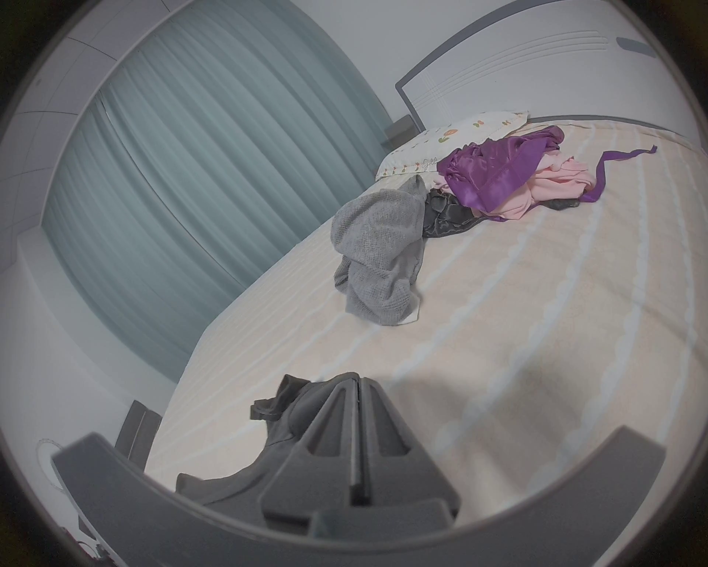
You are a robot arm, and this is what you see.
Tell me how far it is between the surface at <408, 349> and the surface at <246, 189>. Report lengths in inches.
55.5 inches
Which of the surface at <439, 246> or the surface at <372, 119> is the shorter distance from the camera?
the surface at <439, 246>
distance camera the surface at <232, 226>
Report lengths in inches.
46.9 inches
